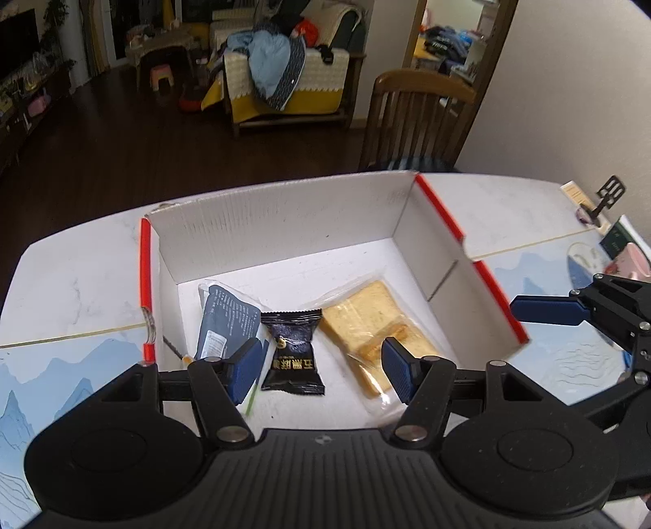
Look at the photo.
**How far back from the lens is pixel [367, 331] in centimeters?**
28.3 cm

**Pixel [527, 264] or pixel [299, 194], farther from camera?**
pixel [527, 264]

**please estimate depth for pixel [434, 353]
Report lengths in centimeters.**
27.9 cm

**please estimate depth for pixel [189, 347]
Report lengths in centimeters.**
27.7 cm

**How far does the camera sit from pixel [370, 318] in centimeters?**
29.4 cm

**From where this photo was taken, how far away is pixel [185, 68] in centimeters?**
233.8 cm

